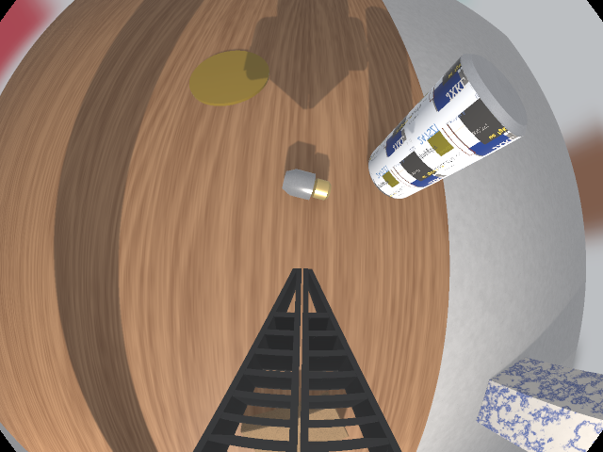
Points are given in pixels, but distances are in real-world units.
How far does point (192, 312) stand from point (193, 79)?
226 millimetres

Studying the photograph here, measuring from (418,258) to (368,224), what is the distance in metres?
0.060

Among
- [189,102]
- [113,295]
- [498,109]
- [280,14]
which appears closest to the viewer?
[498,109]

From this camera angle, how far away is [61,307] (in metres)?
0.132

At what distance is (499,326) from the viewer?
0.963 meters

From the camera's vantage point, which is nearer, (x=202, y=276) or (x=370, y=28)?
(x=202, y=276)

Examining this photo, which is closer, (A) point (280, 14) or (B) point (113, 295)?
(B) point (113, 295)

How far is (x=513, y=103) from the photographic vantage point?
67 mm

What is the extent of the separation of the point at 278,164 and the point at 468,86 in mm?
151

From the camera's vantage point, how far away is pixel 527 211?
1148 millimetres

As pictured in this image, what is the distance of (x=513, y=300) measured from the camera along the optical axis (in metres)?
1.007

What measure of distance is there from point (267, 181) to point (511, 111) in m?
0.174

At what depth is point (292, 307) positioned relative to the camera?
0.553 ft

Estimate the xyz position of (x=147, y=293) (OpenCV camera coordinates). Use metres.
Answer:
(-0.129, 0.056, 0.154)

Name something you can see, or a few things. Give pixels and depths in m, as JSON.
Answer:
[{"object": "can", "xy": [449, 128], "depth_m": 0.093}, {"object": "plug", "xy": [305, 185], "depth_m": 0.164}, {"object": "coaster", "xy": [229, 78], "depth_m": 0.189}]

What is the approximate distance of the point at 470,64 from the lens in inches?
2.60

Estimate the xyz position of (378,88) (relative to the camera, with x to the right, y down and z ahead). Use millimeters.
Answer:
(88, -158, 216)

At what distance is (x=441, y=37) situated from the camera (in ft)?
4.494
